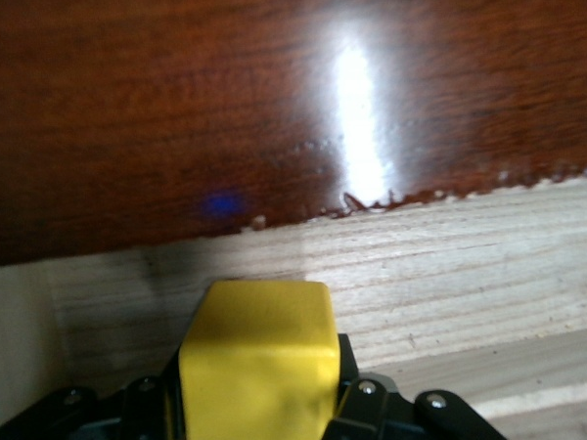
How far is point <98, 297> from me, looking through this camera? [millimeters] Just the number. 164
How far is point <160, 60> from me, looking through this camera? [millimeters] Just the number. 92
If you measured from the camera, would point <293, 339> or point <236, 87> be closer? point <236, 87>
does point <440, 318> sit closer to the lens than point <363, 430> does No
